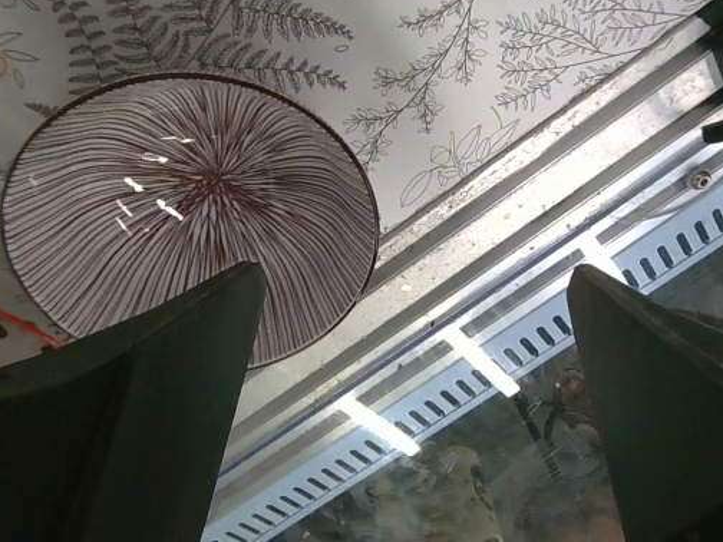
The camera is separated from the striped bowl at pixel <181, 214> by 9 inches.
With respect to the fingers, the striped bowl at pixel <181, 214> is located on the left.
